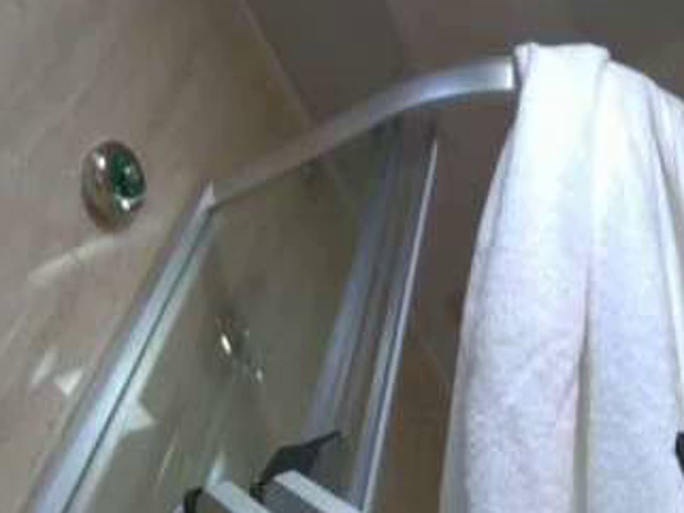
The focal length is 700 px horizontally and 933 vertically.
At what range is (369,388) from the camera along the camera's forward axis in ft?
2.371

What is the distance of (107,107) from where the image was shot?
111.5 centimetres

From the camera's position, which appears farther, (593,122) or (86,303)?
(86,303)

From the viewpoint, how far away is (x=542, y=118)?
0.769 m

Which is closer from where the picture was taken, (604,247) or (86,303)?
(604,247)

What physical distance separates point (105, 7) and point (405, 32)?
0.523 metres

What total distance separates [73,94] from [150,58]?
0.543 feet

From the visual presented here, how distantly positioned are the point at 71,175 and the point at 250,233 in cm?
27.0

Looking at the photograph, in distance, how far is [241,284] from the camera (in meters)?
1.178

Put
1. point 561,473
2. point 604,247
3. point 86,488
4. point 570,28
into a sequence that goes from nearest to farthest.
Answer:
1. point 561,473
2. point 604,247
3. point 86,488
4. point 570,28

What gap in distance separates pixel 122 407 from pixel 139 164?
27.7cm

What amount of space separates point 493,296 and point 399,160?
39.9 cm

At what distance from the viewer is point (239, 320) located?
1150 mm

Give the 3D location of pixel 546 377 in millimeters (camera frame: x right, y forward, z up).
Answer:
(162, 536, -73)

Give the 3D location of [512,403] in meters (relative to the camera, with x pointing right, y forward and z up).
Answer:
(0.132, 0.525, -0.085)

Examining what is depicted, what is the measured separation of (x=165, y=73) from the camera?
1.223 m

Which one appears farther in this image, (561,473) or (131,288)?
(131,288)

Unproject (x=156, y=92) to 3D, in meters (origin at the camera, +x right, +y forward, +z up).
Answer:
(-0.293, 1.201, 0.202)

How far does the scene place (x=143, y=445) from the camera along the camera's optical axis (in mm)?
994

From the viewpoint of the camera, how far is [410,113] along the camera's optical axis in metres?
1.003

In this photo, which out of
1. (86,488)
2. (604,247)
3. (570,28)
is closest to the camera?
(604,247)

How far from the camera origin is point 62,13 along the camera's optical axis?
3.552 feet

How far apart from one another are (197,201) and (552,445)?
81.1 cm
